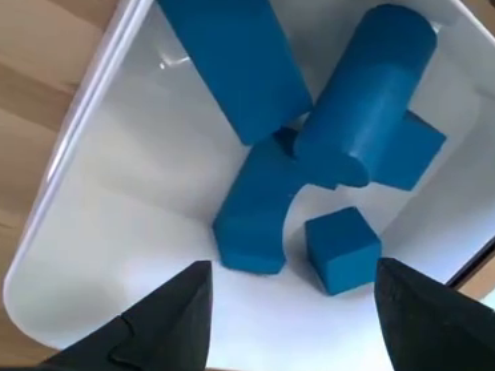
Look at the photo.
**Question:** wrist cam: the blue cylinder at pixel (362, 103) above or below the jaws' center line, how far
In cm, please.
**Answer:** up 3.6 centimeters

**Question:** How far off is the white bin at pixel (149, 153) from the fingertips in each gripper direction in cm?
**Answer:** left 5.6 centimeters, up 1.1 centimeters, forward 8.3 centimeters

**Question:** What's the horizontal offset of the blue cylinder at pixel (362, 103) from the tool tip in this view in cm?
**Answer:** right 2.5 centimeters

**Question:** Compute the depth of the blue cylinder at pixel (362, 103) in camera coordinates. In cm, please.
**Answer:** 14.7 centimeters

